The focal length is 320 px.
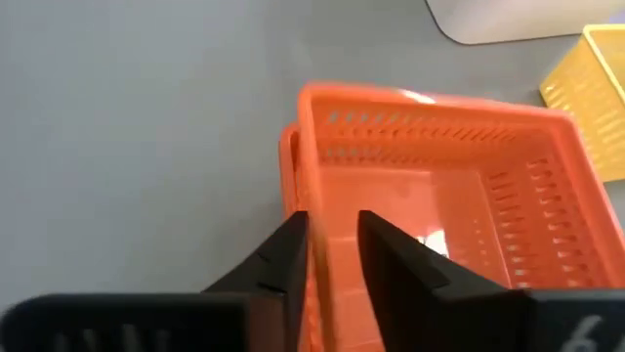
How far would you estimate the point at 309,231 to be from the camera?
0.10 m

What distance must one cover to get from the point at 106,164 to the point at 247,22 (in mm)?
151

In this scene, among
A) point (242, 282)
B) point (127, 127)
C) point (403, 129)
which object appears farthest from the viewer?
point (127, 127)

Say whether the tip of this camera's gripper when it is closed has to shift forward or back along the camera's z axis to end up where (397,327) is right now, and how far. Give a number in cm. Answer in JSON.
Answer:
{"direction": "back", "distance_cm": 3.5}

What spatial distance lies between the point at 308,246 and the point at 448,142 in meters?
0.11

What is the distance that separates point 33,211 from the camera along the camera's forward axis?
18.1cm

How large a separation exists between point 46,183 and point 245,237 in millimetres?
123

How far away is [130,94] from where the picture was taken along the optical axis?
215mm

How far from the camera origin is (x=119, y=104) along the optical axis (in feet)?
0.69

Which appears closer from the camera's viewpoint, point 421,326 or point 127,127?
point 421,326

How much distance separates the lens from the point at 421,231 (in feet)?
0.58

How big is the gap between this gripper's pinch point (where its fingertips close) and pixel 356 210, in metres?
0.06

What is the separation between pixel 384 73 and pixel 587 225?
0.17 metres

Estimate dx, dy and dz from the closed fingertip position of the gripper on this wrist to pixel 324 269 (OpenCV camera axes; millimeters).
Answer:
(-4, 10, -15)

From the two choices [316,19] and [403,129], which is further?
[316,19]

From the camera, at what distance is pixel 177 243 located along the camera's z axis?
0.19m

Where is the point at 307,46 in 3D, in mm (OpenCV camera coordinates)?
(3, -103, 253)

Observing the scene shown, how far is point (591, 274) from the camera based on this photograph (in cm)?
14.1

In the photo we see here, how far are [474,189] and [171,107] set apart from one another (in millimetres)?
205

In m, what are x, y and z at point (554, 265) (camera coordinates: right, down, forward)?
(0.125, 0.045, 0.155)

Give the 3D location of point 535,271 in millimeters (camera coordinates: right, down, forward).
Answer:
(122, 51, 164)

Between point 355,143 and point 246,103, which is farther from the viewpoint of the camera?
point 246,103

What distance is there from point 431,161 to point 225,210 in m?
0.13

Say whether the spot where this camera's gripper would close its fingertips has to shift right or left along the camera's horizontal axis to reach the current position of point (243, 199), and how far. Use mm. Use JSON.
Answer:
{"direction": "left", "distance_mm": 49}

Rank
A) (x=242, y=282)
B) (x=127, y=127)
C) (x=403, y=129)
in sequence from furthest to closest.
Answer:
1. (x=127, y=127)
2. (x=403, y=129)
3. (x=242, y=282)

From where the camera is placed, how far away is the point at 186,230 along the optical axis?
0.19m

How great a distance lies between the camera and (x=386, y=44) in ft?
0.88
